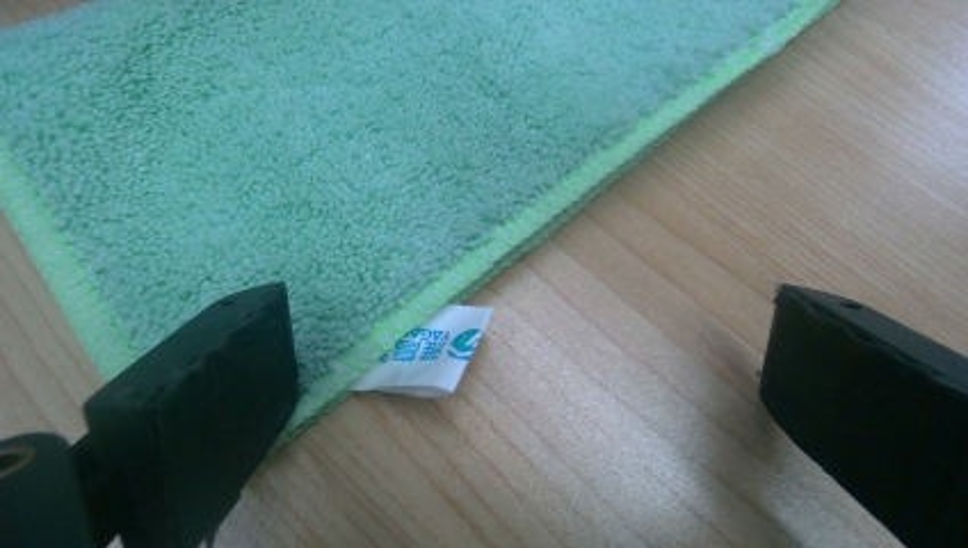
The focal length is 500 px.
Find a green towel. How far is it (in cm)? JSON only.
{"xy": [336, 147], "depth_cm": 12.0}
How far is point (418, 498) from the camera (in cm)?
9.1
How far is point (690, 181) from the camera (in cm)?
12.2
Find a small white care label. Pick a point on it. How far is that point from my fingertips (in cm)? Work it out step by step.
Where the fingertips would meet: pixel (522, 302), depth ≈ 11.2 cm
Small white care label: pixel (418, 371), depth ≈ 9.6 cm
Ahead = object depth − fingertip depth = 9.6 − 11.2 = -1.6 cm
Right of the fingertips ≈ -2.1 cm
Down from the fingertips ≈ 1.2 cm
Distance = √(ahead² + right² + down²) = √((-1.6)² + (-2.1)² + 1.2²) = 2.9 cm
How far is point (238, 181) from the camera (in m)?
0.116
